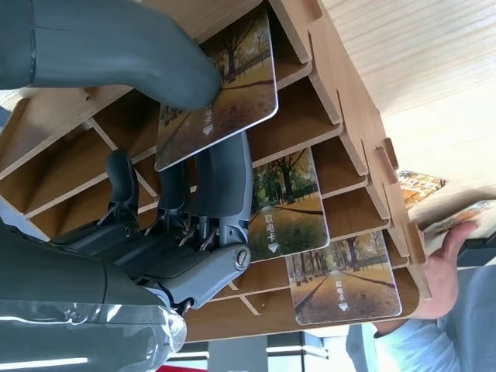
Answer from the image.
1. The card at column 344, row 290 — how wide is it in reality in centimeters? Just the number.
5.1
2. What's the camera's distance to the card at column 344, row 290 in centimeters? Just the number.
16.6
